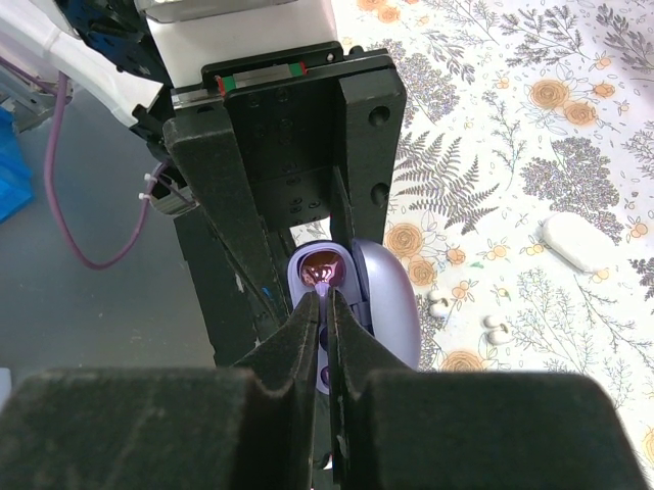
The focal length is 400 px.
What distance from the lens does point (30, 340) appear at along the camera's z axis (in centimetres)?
51.9

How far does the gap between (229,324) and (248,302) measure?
0.107 feet

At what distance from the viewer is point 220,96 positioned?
0.13 meters

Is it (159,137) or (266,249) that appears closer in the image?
(266,249)

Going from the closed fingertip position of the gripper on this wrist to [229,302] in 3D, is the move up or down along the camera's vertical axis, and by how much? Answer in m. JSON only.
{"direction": "down", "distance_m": 0.043}

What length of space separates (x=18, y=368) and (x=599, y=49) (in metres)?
0.81

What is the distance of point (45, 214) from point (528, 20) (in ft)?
2.32

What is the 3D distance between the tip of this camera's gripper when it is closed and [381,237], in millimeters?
39

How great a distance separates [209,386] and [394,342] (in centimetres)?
11.4

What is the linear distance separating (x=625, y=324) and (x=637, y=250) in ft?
0.24

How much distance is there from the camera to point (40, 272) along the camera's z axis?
0.55 metres

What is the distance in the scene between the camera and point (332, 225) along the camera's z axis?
0.657 ft

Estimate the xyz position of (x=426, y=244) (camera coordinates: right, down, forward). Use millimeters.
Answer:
(107, -5, 432)

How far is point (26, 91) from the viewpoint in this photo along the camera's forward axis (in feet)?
2.08

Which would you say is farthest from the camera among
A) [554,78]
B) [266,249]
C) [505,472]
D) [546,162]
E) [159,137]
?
[554,78]

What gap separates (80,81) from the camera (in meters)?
0.37

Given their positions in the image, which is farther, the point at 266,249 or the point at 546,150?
the point at 546,150

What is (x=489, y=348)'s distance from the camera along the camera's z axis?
1.261ft

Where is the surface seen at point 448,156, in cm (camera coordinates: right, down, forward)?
(13.8, -10.6, 45.8)

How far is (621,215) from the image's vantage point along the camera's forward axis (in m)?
0.39

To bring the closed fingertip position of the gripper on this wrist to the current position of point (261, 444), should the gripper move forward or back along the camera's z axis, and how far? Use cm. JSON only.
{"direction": "back", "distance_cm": 10.9}

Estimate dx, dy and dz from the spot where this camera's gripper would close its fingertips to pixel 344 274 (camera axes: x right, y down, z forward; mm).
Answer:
(8, -10, 7)

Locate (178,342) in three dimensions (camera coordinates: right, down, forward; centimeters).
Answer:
(-17.4, 10.9, 46.7)

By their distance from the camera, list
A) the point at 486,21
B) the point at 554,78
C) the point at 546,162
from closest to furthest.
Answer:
the point at 546,162, the point at 554,78, the point at 486,21

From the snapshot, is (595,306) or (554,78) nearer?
(595,306)

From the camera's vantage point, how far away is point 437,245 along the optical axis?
428mm

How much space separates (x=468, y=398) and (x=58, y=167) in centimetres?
72.6
